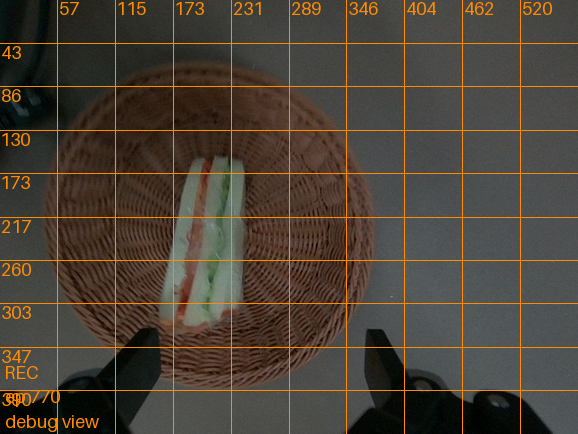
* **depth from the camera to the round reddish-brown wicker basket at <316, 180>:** 33 cm.
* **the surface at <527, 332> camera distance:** 37 cm.
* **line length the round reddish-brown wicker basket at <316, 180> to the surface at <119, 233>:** 20 cm.
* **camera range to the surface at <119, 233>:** 35 cm.
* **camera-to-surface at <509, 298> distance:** 36 cm.
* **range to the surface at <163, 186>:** 34 cm.
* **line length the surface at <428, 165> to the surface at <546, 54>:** 14 cm.
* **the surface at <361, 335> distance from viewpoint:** 38 cm.
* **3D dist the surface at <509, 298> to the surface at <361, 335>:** 16 cm.
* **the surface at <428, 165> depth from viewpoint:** 34 cm.
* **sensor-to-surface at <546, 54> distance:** 32 cm.
